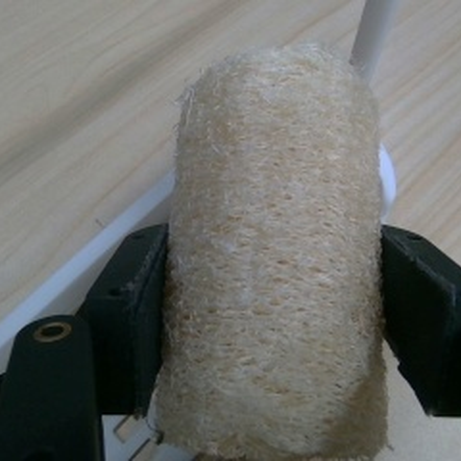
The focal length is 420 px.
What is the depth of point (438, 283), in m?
0.07
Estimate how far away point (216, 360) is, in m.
0.07
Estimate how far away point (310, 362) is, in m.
0.07
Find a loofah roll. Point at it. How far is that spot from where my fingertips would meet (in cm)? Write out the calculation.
Where the fingertips would meet: pixel (269, 258), depth ≈ 11.4 cm
Loofah roll: pixel (271, 394), depth ≈ 6.9 cm
Ahead = object depth − fingertip depth = 6.9 − 11.4 = -4.5 cm
Right of the fingertips ≈ -0.3 cm
Down from the fingertips ≈ 2.0 cm
Straight-line distance = √(ahead² + right² + down²) = √((-4.5)² + (-0.3)² + 2.0²) = 4.9 cm
